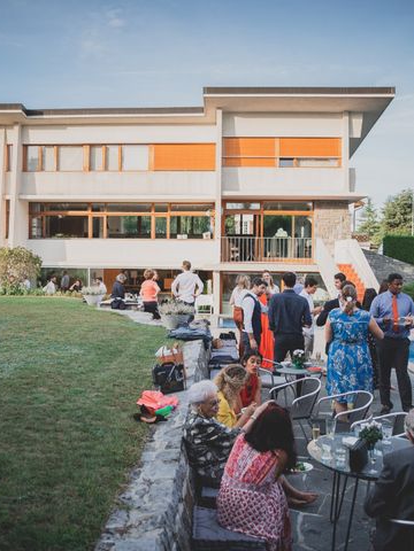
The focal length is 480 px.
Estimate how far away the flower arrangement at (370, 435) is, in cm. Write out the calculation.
Edge pixels: (362, 441), (380, 424)
True size ~ 18.3 cm
Size in pixels = sqrt((380 - 362)**2 + (441 - 424)**2) = 25 px
Distance = focal length * true size / size in pixels = 480 * 18.3 / 25 = 351.4 cm
